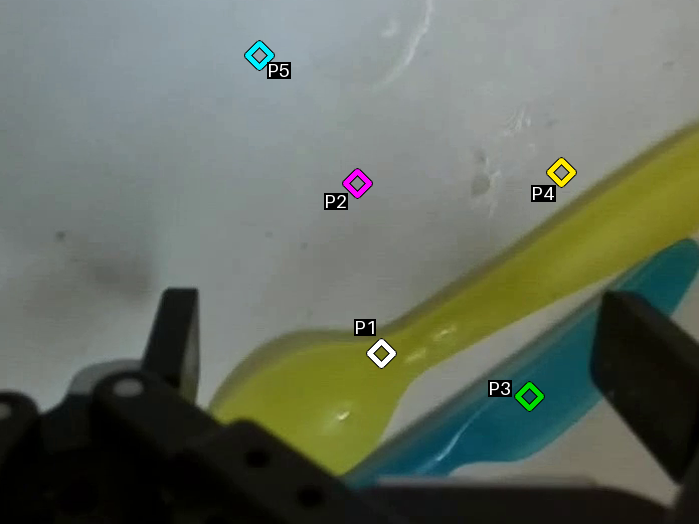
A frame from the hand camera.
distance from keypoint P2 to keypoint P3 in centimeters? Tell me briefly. Looks like 7.2 cm.
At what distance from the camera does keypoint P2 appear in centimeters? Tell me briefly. 18.0 cm from the camera.
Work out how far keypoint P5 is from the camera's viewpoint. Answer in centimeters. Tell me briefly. About 16.9 cm.
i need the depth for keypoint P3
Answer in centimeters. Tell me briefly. The depth is 19.9 cm.
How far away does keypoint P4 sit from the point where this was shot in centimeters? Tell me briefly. Its depth is about 19.1 cm.
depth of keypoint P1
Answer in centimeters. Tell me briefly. Maybe 18.8 cm.
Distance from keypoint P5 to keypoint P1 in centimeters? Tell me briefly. That's roughly 7.9 cm.
